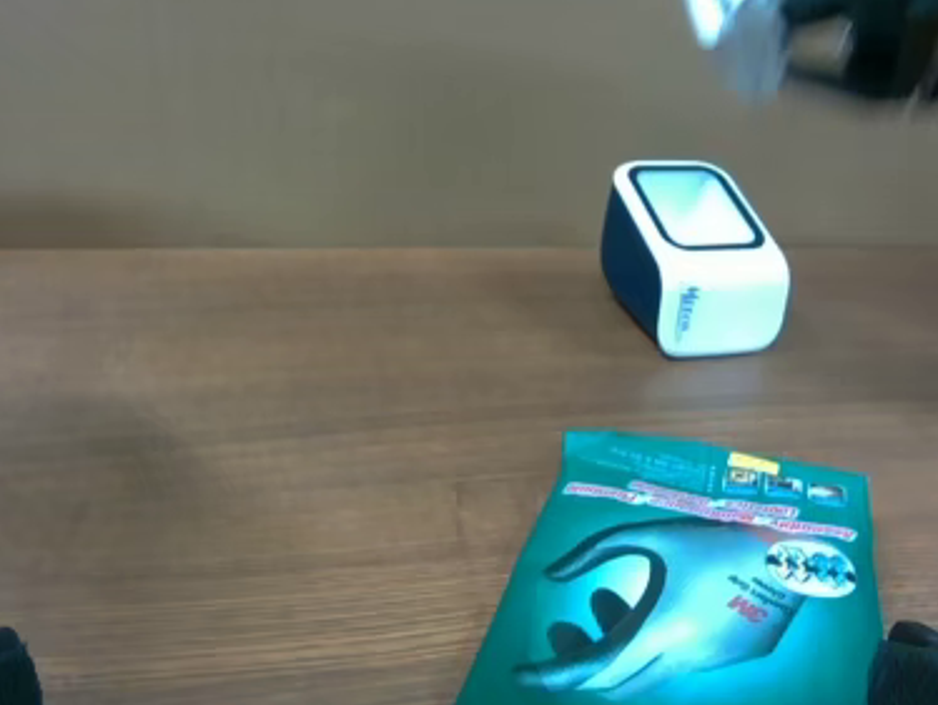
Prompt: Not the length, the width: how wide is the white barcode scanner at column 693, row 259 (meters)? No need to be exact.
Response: 0.11 meters

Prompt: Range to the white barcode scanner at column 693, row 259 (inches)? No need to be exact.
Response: 19 inches

